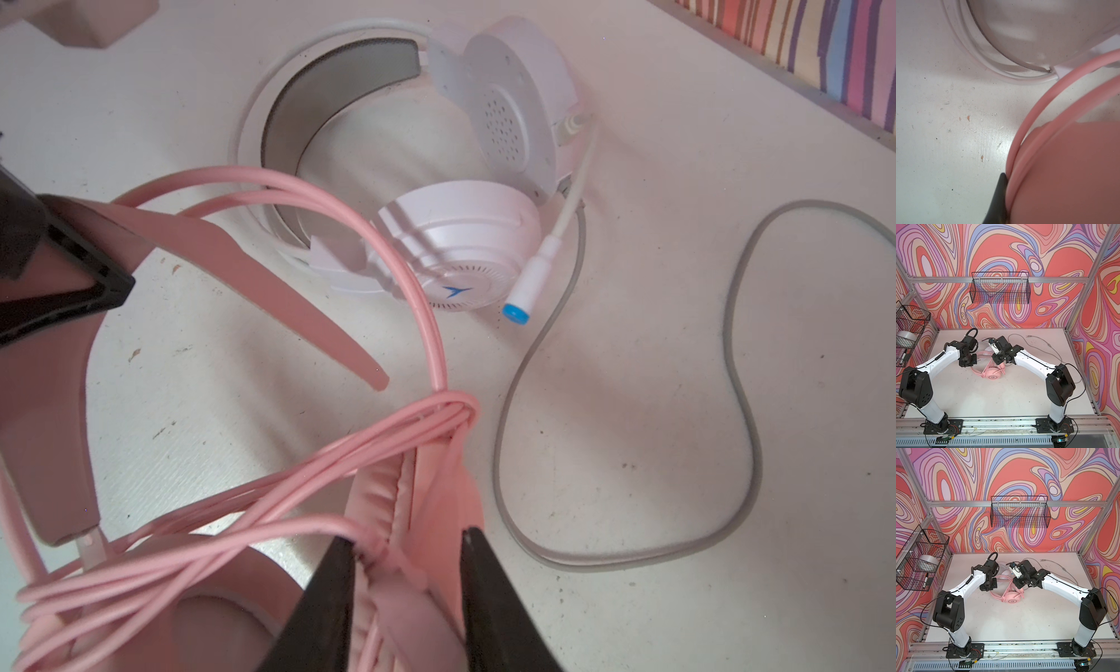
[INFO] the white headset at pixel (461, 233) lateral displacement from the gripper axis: right: 0.027 meters
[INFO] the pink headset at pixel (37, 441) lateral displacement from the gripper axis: left: 0.138 meters
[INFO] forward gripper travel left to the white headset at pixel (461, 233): 0.113 meters
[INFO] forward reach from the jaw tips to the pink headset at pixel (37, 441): 0.050 meters
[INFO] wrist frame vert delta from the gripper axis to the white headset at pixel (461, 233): up: 0.048 meters
